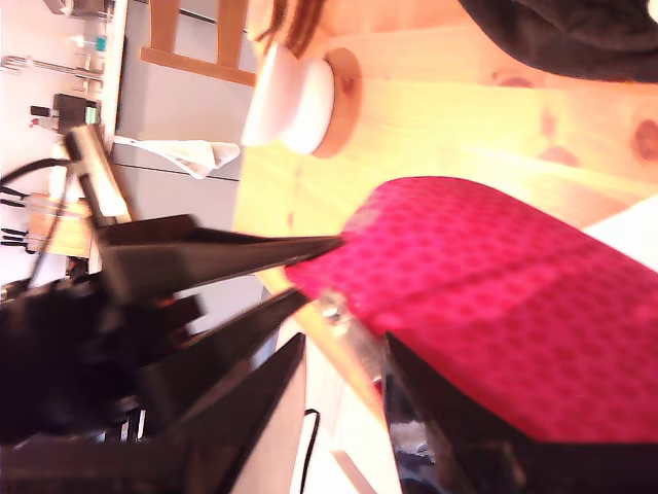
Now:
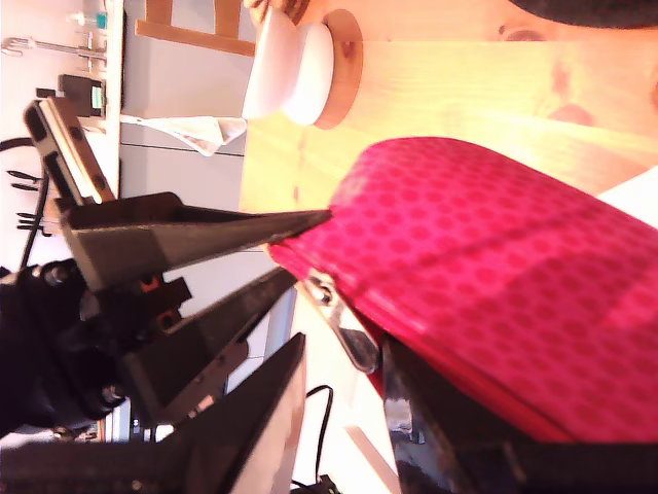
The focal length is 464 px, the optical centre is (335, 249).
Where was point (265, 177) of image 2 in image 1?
[260, 202]
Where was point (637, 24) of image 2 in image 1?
[619, 77]
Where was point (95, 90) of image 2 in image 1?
[89, 110]
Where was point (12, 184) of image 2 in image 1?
[1, 200]
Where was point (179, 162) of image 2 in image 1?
[170, 184]
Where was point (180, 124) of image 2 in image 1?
[173, 146]
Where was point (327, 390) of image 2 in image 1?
[314, 414]
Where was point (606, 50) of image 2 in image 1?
[590, 99]
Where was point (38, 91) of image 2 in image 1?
[32, 108]
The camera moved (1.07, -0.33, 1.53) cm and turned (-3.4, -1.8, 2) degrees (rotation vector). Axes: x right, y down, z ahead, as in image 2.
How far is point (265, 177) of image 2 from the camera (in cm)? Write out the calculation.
Same point in image 1: (260, 202)
Lens distortion: small
Without the rotation = (260, 202) rotated by (3.4, 1.8, -2) degrees = (272, 177)
Disparity in x = 272 - 265 = 7 px, too small to triangulate
Depth ≈ 76.6 cm
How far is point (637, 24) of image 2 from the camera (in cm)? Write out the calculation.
Same point in image 1: (619, 77)
Lens distortion: small
Without the rotation = (619, 77) rotated by (3.4, 1.8, -2) degrees = (640, 30)
Disparity in y = 30 - 24 = 6 px, too small to triangulate
Depth ≈ 23.5 cm
